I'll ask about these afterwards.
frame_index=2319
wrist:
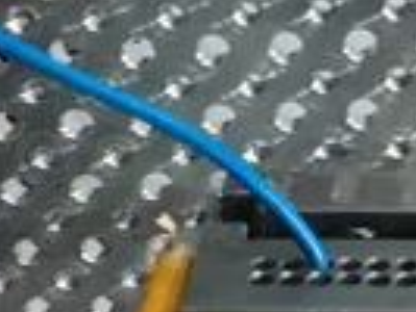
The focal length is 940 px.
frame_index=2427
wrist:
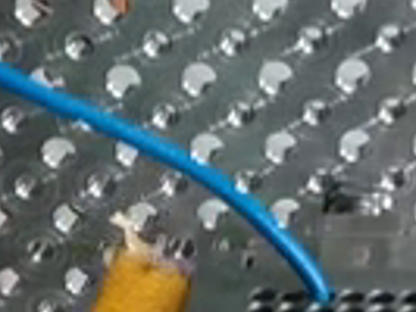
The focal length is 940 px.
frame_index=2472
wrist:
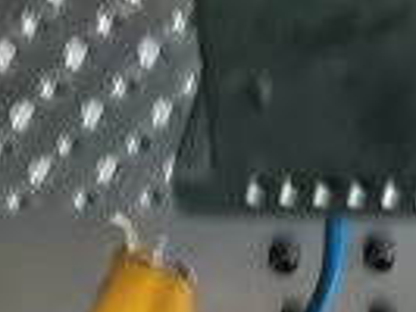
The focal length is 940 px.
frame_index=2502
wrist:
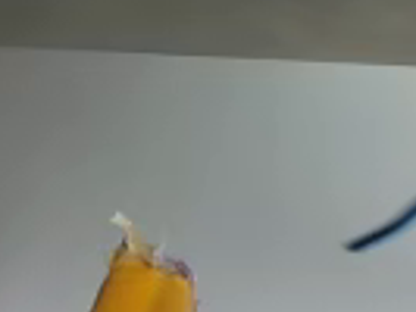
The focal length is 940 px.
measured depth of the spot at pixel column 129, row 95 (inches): 37.8
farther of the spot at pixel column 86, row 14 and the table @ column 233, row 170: table @ column 233, row 170
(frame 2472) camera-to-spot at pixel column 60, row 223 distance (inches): 11.7
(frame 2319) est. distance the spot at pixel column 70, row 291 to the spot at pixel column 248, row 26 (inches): 4.0
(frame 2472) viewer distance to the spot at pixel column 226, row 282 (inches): 12.0
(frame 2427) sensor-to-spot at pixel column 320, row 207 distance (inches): 10.1
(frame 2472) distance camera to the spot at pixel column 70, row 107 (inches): 10.7
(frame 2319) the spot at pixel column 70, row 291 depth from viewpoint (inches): 11.5
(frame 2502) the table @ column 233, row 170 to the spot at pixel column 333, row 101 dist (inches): 4.7
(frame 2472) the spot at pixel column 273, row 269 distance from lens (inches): 11.6
